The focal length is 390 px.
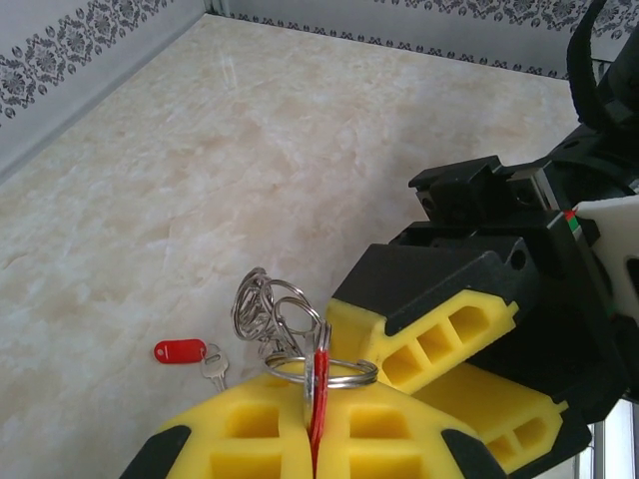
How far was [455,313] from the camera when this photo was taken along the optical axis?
11.8cm

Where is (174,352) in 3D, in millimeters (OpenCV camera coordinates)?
(-129, 103, 366)

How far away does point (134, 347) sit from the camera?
379 millimetres

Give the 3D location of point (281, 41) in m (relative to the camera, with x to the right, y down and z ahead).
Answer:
(-0.058, -0.369, 0.716)

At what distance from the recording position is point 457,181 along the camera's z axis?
13.4 centimetres

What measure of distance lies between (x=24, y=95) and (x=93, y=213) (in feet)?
0.76

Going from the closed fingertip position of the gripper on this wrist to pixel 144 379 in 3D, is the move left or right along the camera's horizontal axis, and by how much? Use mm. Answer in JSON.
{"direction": "left", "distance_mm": 156}

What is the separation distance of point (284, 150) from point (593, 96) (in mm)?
420

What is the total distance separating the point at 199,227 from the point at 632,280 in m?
0.42

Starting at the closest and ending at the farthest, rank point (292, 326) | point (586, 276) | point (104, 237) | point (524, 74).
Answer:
1. point (586, 276)
2. point (292, 326)
3. point (104, 237)
4. point (524, 74)

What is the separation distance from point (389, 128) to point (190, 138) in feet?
0.94

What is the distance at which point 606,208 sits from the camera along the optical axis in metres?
0.12

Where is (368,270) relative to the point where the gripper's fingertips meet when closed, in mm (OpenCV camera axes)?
(19, -24, 45)

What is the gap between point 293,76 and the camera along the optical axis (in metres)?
0.65

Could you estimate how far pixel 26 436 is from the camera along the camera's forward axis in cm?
33.5

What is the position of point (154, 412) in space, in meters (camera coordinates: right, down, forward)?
(-0.140, 0.150, 0.343)

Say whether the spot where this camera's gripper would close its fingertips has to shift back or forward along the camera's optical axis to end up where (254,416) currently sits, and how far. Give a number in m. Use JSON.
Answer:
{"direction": "back", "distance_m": 0.021}

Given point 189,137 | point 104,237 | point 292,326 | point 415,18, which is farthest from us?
point 415,18

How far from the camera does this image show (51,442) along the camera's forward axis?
1.088 ft

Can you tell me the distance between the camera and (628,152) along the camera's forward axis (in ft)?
0.50

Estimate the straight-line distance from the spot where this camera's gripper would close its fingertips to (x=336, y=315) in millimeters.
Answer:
35

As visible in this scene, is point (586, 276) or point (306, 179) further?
point (306, 179)

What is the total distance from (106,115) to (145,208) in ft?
0.73

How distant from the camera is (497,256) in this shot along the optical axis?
0.11 metres

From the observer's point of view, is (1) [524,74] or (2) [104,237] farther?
(1) [524,74]

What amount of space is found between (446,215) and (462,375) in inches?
2.39

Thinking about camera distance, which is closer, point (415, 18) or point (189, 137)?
point (189, 137)
